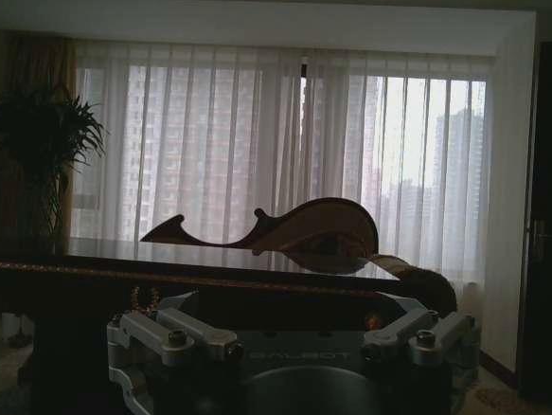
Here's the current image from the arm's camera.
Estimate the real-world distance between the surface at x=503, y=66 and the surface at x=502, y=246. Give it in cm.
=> 119.9 centimetres
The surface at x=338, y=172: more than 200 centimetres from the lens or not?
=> yes
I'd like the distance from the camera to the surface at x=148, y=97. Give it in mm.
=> 3150 millimetres
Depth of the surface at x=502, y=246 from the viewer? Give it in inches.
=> 92.8 inches
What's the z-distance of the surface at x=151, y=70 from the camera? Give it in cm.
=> 315.5 centimetres
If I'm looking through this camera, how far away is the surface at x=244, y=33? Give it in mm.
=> 2766 millimetres
